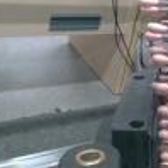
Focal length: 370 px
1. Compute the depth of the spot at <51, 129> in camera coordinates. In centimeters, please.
Seen from the camera, the spot at <51, 129> lies at a depth of 152 centimeters.
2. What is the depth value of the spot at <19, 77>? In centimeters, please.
The spot at <19, 77> lies at roughly 180 centimeters from the camera.
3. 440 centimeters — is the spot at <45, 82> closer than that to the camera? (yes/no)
Yes
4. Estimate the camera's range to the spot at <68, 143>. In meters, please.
Looking through the camera, the spot at <68, 143> is about 1.46 meters away.
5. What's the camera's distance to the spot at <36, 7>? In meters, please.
The spot at <36, 7> appears at a camera distance of 1.43 meters.
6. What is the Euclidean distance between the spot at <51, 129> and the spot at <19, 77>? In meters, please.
A string stretched from the spot at <51, 129> to the spot at <19, 77> would measure 0.39 meters.
